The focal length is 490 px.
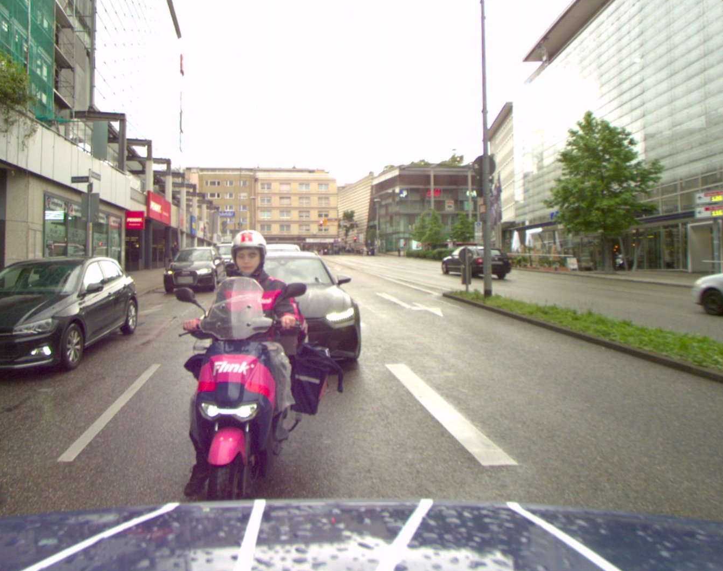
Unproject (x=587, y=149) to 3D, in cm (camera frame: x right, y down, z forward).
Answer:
(1227, -786, 3097)

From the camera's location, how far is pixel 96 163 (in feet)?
57.4

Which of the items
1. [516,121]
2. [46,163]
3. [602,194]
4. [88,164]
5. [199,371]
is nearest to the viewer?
[199,371]

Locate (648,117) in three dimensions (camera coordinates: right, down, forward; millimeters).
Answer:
(19791, -12237, 39905)

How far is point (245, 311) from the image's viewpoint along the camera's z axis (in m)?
3.25

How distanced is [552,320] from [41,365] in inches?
348

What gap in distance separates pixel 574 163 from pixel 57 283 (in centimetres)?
2970

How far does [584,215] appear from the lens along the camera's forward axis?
30.6m

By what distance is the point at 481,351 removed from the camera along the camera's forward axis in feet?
27.1

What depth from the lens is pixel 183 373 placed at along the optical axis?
2946 millimetres

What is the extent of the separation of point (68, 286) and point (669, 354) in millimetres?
9052

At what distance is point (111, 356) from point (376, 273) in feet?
65.1

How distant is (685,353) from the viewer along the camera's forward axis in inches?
287

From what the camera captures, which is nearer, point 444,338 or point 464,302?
point 444,338

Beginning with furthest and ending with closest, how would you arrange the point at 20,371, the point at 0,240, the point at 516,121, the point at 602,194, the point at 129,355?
the point at 516,121 → the point at 602,194 → the point at 0,240 → the point at 129,355 → the point at 20,371

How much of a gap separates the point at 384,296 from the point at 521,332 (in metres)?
6.19

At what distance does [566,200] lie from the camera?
30.9 metres

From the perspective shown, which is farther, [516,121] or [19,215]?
[516,121]

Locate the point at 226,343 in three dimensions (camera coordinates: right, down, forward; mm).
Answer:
(-931, 390, 3218)

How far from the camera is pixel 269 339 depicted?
328cm

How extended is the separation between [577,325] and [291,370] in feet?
24.5

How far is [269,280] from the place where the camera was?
11.0 feet

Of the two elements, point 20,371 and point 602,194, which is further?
point 602,194
